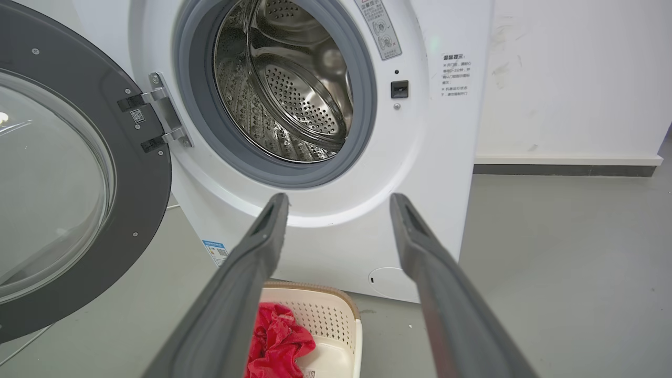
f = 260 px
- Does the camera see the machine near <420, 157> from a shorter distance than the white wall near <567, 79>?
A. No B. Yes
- B
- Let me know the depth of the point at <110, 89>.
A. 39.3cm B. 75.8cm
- A
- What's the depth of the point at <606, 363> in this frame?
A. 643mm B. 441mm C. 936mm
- B
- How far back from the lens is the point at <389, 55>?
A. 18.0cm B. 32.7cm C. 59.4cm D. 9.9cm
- B
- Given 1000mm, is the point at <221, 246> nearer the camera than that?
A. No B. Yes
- B
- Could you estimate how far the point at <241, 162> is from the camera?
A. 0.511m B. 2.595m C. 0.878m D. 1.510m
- A
